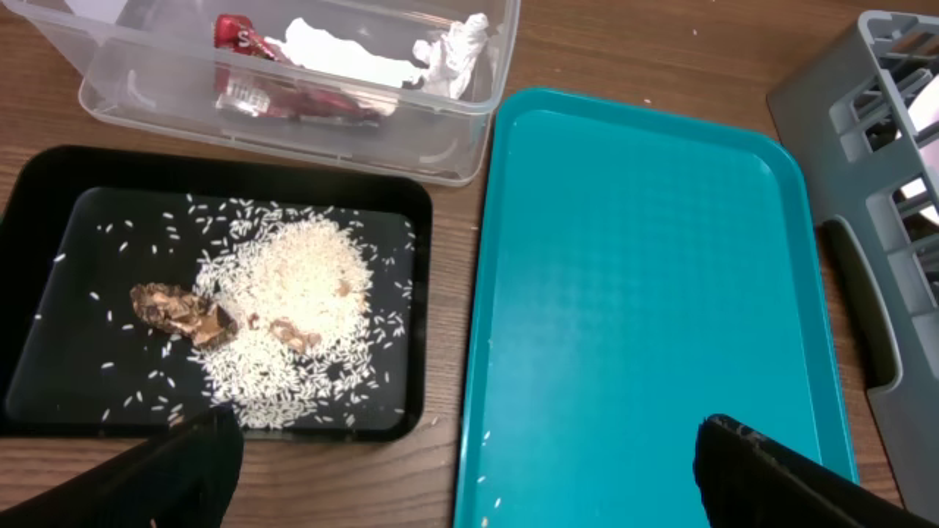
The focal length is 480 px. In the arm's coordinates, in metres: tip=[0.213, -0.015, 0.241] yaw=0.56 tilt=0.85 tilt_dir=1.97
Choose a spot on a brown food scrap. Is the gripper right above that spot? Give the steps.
Brown food scrap: pixel (170, 308)
Where the gripper would land: (401, 448)
Error right in the image ≈ -0.153 m
Error up in the image ≈ 0.081 m
Image right, in the arm's axes = (cos(yaw), sin(yaw)) = (cos(0.56), sin(0.56)) = (0.847, 0.531)
Image up, in the arm's axes = (-sin(yaw), cos(yaw)) = (-0.531, 0.847)
Move = error right × image right + error up × image up = -0.153 × (0.847, 0.531) + 0.081 × (-0.531, 0.847) = (-0.173, -0.013) m
Target = tip + move = (0.213, -0.015) + (-0.173, -0.013) = (0.040, -0.028) m
Length of the move = √((-0.173)² + (-0.013)²) = 0.173 m
Lined up (within 0.02 m)? 0.173 ≥ 0.02, so no
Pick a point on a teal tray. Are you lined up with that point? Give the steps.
Teal tray: pixel (650, 316)
Where the gripper would land: (401, 448)
Error right in the image ≈ 0.194 m
Error up in the image ≈ 0.103 m
Image right, in the arm's axes = (cos(yaw), sin(yaw)) = (cos(0.56), sin(0.56)) = (0.847, 0.531)
Image up, in the arm's axes = (-sin(yaw), cos(yaw)) = (-0.531, 0.847)
Move = error right × image right + error up × image up = 0.194 × (0.847, 0.531) + 0.103 × (-0.531, 0.847) = (0.110, 0.190) m
Target = tip + move = (0.213, -0.015) + (0.110, 0.190) = (0.323, 0.175) m
Length of the move = √(0.110² + 0.190²) = 0.220 m
Lined up (within 0.02 m)? 0.220 ≥ 0.02, so no
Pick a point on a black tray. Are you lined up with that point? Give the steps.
Black tray: pixel (85, 188)
Where the gripper would land: (401, 448)
Error right in the image ≈ -0.240 m
Error up in the image ≈ 0.171 m
Image right, in the arm's axes = (cos(yaw), sin(yaw)) = (cos(0.56), sin(0.56)) = (0.847, 0.531)
Image up, in the arm's axes = (-sin(yaw), cos(yaw)) = (-0.531, 0.847)
Move = error right × image right + error up × image up = -0.240 × (0.847, 0.531) + 0.171 × (-0.531, 0.847) = (-0.294, 0.017) m
Target = tip + move = (0.213, -0.015) + (-0.294, 0.017) = (-0.081, 0.002) m
Length of the move = √((-0.294)² + 0.017²) = 0.294 m
Lined up (within 0.02 m)? 0.294 ≥ 0.02, so no
